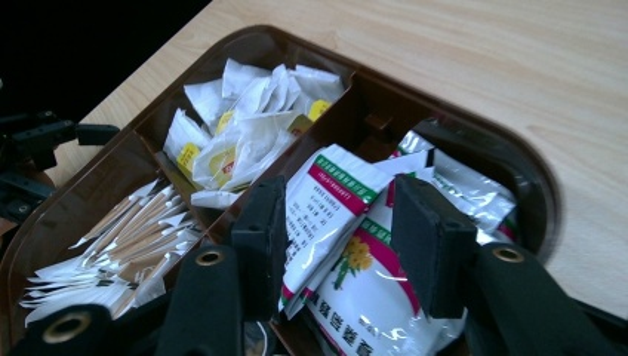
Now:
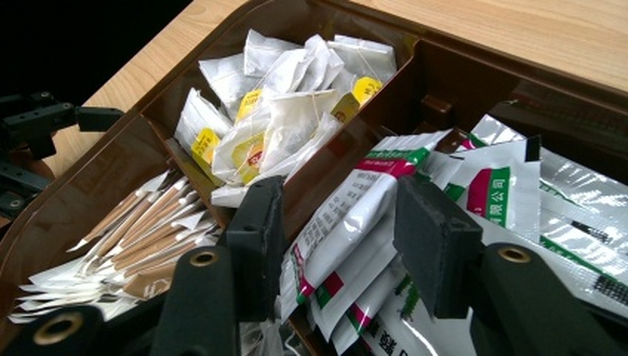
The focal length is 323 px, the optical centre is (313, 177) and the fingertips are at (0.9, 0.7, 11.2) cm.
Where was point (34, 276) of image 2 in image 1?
[40, 270]
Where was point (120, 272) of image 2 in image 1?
[115, 262]
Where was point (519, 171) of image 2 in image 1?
[421, 174]
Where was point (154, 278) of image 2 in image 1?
[143, 265]
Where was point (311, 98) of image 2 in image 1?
[273, 118]
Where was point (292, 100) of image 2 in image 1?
[257, 120]
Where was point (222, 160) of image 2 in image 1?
[201, 169]
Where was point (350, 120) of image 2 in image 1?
[304, 135]
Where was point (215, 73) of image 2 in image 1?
[198, 96]
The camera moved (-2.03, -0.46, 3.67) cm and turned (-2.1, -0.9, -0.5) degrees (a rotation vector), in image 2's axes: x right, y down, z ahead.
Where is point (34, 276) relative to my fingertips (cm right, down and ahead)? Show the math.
In image 1: (40, 270)
Lens distortion: small
Corrected for the turn = (40, 270) rotated by (2.1, 0.9, 0.5) degrees = (50, 254)
Parallax in y = 254 − 276 = -22 px
Pixels from centre = 254 − 177 = 77 px
Depth = (focal length × move down − pixels from centre × move ahead) / parallax = (323 × (-0.46) − 77 × 3.67) / (-22) = (-148.58 − 282.59) / (-22) = -431.17 / (-22) = 19.6 cm
Right of the camera ≈ -17.1 cm
Down from the camera ≈ 6.1 cm
Offset = (right, down, depth) − fingertips = (-17.1, 6.1, 19.6) − (0.9, 0.7, 11.2) = (-18.0, 5.4, 8.4) cm
Between the fingers? no
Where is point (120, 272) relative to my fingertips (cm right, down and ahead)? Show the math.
In image 1: (115, 262)
Lens distortion: small
Corrected for the turn = (115, 262) rotated by (2.1, 0.9, 0.5) degrees = (123, 247)
Parallax in y = 247 − 272 = -25 px
Pixels from centre = 247 − 177 = 70 px
Depth = (focal length × move down − pixels from centre × move ahead) / parallax = (323 × (-0.46) − 70 × 3.67) / (-25) = (-148.58 − 256.9) / (-25) = -405.48 / (-25) = 16.2 cm
Right of the camera = (x − centre x) × depth / focal length = (120 − 313) × 16.2 / 323 = -9.7 cm
Down from the camera = (y − centre y) × depth / focal length = (272 − 177) × 16.2 / 323 = 4.8 cm
Offset = (right, down, depth) − fingertips = (-9.7, 4.8, 16.2) − (0.9, 0.7, 11.2) = (-10.6, 4.1, 5.0) cm
Between the fingers? no
